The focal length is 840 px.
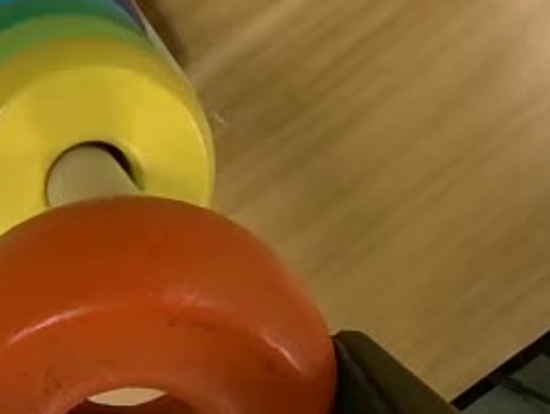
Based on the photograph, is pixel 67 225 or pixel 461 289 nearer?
pixel 67 225

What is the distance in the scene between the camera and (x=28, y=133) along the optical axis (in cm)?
15.4

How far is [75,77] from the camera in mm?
154

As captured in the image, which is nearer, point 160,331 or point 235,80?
point 160,331

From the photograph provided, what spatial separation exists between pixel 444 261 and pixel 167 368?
29.4 cm

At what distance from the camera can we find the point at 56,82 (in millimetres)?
153

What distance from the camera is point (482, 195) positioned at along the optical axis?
0.356 meters

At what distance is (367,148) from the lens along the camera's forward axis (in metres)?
0.328

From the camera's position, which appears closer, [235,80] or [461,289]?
[235,80]

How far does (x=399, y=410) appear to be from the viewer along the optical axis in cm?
7.9

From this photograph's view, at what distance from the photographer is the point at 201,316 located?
75mm

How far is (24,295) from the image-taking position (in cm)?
7.3

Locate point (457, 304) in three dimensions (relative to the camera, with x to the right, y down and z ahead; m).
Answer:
(0.073, 0.039, 0.369)

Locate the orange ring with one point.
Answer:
[124, 393]

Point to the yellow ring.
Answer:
(50, 94)

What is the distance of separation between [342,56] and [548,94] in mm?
93

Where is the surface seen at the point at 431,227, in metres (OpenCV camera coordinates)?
(0.060, 0.007, 0.352)

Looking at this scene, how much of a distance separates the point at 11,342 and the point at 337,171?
0.852ft

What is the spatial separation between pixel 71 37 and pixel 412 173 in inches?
7.90
